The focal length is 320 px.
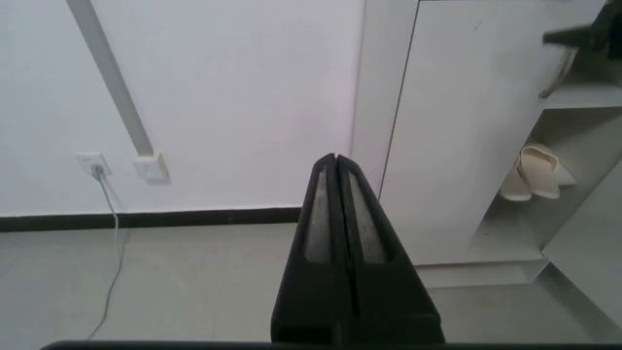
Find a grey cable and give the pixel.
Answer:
(119, 267)

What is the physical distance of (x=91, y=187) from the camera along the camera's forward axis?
2.486 ft

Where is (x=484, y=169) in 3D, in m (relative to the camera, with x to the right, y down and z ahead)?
(0.269, -0.015, 0.486)

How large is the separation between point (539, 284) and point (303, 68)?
0.76 meters

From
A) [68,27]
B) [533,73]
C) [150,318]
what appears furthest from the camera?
[150,318]

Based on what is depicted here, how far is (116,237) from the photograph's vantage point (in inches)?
32.44

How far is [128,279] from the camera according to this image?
0.75m

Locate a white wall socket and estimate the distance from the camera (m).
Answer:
[94, 166], 0.711 m

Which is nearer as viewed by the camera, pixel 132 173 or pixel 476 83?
pixel 476 83

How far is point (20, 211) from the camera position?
2.624 ft

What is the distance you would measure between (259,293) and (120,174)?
42.3cm

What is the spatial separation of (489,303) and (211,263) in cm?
66.9

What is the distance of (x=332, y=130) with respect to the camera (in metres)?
0.69

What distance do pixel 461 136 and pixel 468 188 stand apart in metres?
0.12

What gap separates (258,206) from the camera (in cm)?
82.9

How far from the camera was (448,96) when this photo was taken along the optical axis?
395mm

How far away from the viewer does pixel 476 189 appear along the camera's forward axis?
514 millimetres

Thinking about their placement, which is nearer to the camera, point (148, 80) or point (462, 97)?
point (462, 97)

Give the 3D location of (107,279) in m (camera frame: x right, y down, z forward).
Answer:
(-0.484, 0.240, 0.753)
